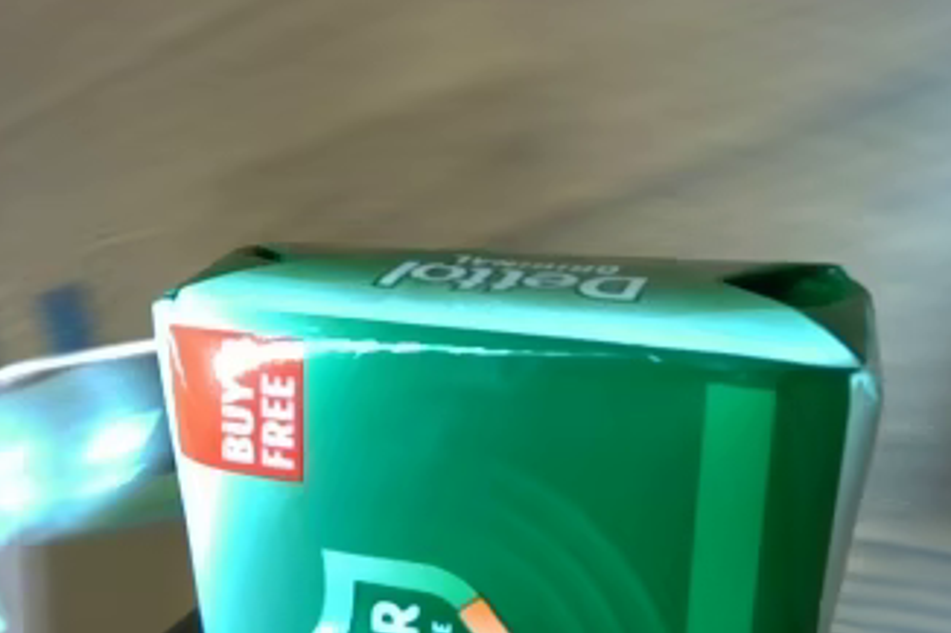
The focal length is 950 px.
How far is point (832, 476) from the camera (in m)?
0.062
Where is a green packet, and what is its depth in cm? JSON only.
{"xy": [526, 453], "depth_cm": 6.5}
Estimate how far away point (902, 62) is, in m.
0.228
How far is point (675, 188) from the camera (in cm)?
26.7
